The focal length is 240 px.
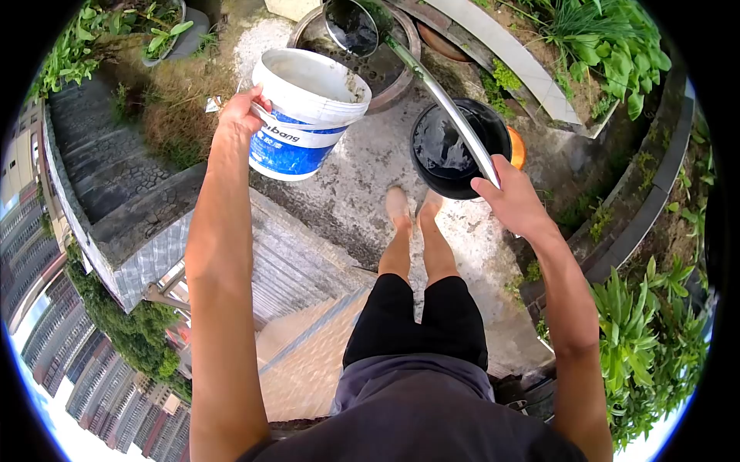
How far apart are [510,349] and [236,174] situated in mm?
2029

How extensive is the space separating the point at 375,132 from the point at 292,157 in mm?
584

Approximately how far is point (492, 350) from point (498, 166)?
1.755 meters

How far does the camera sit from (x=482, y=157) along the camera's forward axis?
30.2 cm

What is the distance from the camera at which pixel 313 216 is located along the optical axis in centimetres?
117.7

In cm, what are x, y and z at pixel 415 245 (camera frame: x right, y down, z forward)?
(26.9, 3.5, 117.5)

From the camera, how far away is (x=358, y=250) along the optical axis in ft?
4.040

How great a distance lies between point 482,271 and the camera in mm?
1167

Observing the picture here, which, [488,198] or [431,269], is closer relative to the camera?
[488,198]

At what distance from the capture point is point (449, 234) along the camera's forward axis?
1106 millimetres

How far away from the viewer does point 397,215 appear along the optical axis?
104.6 cm

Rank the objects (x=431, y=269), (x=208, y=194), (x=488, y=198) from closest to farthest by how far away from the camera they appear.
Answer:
(x=208, y=194) → (x=488, y=198) → (x=431, y=269)

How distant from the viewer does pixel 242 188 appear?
0.300 metres

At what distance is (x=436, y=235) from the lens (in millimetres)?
872

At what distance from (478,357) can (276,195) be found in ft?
3.650

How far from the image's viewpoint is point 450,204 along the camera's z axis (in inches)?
40.76

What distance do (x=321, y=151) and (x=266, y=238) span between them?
1.346m

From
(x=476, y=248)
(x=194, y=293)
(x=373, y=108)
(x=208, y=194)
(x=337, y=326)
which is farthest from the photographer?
(x=337, y=326)

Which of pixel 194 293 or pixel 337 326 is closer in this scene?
pixel 194 293

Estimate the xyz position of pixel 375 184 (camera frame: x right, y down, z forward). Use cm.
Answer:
(6.3, -24.1, 104.9)

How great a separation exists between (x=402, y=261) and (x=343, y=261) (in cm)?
54.1

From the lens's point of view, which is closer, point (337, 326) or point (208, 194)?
point (208, 194)

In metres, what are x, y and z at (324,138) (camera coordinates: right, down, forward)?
(-0.077, -0.209, 0.463)
